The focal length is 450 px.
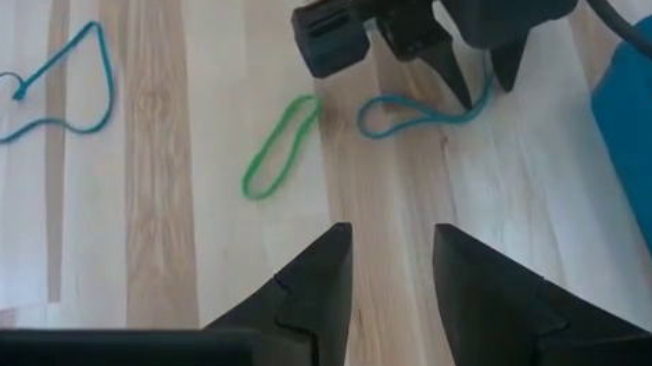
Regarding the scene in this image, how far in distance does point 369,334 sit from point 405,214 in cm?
7.4

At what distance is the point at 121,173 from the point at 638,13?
0.36 metres

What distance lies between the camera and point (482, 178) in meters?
0.27

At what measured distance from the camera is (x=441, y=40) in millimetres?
241

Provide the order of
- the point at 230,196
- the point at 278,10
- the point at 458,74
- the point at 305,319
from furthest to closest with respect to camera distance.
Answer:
1. the point at 278,10
2. the point at 230,196
3. the point at 458,74
4. the point at 305,319

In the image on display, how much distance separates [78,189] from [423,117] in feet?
0.77

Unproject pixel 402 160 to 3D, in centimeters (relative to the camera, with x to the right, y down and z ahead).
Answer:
(4.9, -1.5, 28.3)

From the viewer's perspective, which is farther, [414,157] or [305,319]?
[414,157]

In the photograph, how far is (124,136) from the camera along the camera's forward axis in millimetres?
314

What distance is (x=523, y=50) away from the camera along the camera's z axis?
0.869ft

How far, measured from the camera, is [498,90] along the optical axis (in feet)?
0.93

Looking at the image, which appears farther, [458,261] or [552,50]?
[552,50]

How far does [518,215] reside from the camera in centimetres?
26.6

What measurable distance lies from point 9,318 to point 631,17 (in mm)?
450

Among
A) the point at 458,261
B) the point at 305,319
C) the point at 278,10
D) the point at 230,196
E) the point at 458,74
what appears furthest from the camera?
the point at 278,10

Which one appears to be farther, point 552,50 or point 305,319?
point 552,50

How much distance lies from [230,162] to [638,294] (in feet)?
0.85

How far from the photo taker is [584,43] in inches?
11.09

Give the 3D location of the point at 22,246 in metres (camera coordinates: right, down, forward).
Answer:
(-0.200, 0.041, 0.308)

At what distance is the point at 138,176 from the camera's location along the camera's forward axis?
12.07 inches

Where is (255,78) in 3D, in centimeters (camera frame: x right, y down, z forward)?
(-4.8, -7.2, 31.0)

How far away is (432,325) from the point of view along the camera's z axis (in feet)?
0.86

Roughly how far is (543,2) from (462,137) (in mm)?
116
